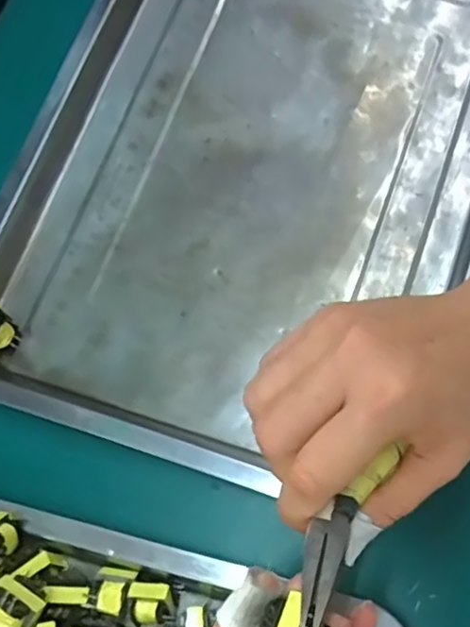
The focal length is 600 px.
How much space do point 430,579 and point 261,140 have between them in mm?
285

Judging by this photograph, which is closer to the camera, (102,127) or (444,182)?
(444,182)

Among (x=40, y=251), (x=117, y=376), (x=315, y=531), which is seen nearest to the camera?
(x=315, y=531)

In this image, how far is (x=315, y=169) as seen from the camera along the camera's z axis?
15.21 inches

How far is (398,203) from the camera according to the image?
368mm

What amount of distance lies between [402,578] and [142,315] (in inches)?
8.29

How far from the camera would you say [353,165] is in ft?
1.26

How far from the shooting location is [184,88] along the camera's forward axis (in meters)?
0.42

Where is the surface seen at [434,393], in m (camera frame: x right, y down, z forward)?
(0.070, 0.028, 0.203)

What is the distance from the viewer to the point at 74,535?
1.000 ft

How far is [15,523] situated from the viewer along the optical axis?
0.31 metres

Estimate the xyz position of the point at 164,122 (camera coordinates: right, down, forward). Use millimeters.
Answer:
(-44, -124, 417)

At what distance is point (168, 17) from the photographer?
443mm

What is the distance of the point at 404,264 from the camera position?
0.35 m

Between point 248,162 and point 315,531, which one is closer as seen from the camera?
point 315,531

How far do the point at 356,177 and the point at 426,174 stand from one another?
1.71 inches

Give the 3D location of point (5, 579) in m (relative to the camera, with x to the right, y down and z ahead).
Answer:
(-0.108, 0.126, 0.286)

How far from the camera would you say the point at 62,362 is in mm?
363

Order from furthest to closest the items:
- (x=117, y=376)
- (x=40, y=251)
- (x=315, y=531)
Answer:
(x=40, y=251) → (x=117, y=376) → (x=315, y=531)

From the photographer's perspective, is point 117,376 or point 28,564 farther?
point 117,376

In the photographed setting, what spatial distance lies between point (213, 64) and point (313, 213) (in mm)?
133

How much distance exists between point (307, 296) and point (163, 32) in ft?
0.71

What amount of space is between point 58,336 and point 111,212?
0.09 m
